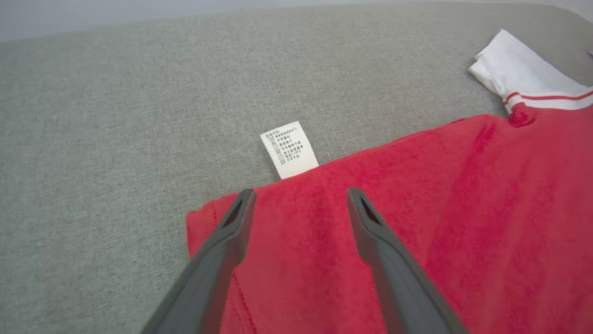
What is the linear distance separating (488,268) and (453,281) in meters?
0.025

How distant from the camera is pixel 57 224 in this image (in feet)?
0.387

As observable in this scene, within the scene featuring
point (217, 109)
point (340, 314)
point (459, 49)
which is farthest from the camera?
point (459, 49)

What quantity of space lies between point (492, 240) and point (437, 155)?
2.33 inches

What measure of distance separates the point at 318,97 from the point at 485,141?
12.5cm

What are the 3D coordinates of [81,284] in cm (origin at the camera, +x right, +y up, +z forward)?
(-10.6, -6.1, 10.6)

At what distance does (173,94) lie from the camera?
163 millimetres

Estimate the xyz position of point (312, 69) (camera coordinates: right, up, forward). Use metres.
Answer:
(0.014, 0.075, 0.184)

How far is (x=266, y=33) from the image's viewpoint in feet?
0.680

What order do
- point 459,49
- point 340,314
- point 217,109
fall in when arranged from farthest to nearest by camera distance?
1. point 459,49
2. point 217,109
3. point 340,314

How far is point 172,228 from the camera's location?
120 mm

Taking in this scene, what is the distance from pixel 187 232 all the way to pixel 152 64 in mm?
145

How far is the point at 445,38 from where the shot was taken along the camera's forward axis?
0.746 ft

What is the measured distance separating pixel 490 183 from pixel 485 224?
0.030 m

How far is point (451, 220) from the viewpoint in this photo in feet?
0.444

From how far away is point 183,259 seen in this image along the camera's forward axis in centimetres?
11.4

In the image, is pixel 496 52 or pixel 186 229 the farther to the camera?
pixel 496 52

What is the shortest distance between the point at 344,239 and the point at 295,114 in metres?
0.088

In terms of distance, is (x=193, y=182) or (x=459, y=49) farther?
(x=459, y=49)

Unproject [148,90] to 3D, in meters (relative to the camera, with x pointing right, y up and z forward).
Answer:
(-0.109, 0.053, 0.164)

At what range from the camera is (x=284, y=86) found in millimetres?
171

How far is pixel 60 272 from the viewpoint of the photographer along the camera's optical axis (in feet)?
0.354

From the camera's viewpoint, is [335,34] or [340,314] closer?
[340,314]
